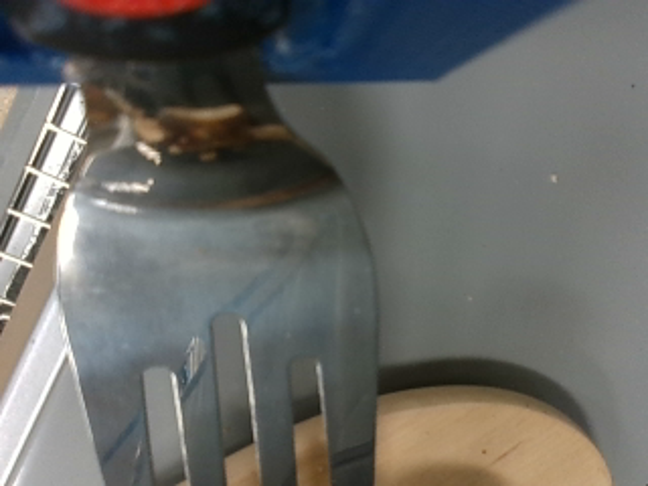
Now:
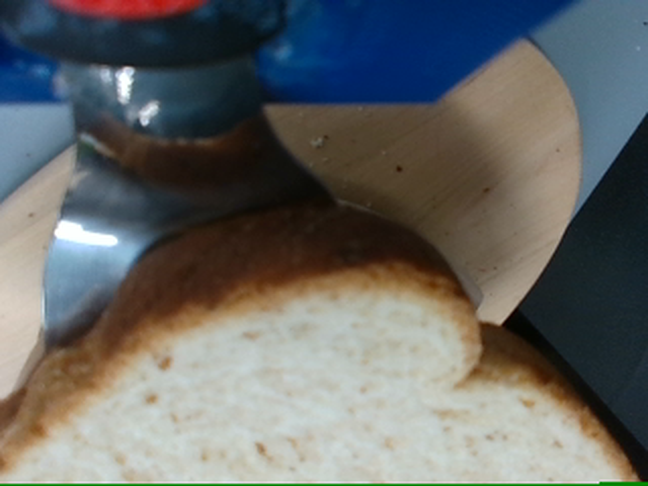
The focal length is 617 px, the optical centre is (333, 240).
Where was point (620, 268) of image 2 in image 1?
out of view
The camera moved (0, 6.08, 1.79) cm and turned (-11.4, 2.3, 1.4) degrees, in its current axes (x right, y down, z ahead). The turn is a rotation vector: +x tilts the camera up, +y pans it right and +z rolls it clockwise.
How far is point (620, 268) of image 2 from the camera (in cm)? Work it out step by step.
Match in image 1: out of view, so can't triangulate
Estimated depth: about 21.7 cm
